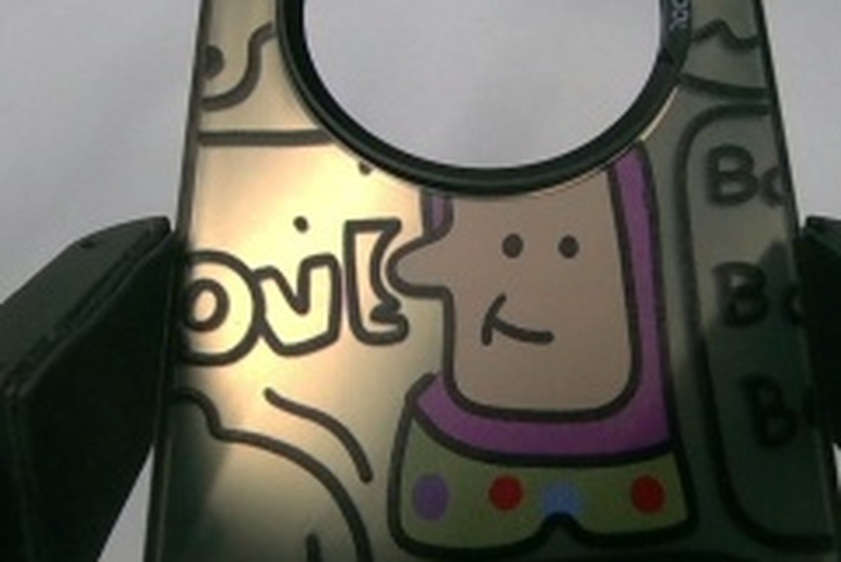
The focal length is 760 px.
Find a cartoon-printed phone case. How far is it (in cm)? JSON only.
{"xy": [490, 438], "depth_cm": 7.8}
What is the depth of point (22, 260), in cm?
21.2
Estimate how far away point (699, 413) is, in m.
0.08
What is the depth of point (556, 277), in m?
0.08
